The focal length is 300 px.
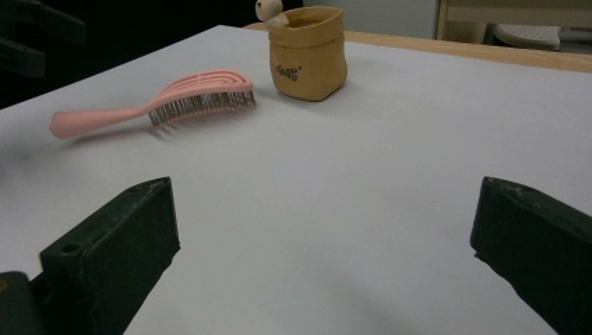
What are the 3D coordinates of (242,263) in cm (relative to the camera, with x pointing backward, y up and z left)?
(-18.2, -5.7, 3.2)

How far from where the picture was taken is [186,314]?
16.3 centimetres

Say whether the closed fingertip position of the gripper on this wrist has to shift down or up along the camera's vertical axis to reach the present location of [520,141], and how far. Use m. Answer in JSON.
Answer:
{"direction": "up", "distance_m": 0.028}

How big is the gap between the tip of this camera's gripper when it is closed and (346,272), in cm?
7.5

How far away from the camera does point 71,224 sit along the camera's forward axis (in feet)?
0.771

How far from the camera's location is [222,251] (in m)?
0.191

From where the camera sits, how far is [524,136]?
0.226 metres

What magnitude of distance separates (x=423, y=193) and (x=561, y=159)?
9.7 centimetres

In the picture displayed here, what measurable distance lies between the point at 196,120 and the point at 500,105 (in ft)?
0.976

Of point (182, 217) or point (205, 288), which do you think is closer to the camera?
point (205, 288)

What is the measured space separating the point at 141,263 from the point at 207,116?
0.283m

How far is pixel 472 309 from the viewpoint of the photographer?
14.1 centimetres

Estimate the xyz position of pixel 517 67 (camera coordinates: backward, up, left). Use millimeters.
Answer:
(-309, 104, -229)

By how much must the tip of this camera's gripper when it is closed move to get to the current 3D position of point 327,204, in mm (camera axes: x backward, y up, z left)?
(-95, -17, -13)

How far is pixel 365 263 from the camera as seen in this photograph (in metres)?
0.168

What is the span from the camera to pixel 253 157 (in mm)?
264

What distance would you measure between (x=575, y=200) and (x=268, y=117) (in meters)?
0.246

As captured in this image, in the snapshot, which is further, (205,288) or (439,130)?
(439,130)

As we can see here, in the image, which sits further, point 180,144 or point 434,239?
point 180,144

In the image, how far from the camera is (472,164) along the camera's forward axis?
214 millimetres

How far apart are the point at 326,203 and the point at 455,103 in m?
0.164

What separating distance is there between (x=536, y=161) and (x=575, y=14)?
4.102 feet

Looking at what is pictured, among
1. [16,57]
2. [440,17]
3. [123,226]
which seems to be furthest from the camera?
[440,17]

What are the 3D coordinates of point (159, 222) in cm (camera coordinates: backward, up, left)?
(-8.1, -1.5, 3.6)

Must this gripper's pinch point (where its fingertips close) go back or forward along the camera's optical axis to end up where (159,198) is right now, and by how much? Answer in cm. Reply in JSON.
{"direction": "back", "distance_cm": 3.2}

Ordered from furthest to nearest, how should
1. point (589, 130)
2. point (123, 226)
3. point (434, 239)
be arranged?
point (589, 130), point (434, 239), point (123, 226)

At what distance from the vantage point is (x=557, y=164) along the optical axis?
0.200 m
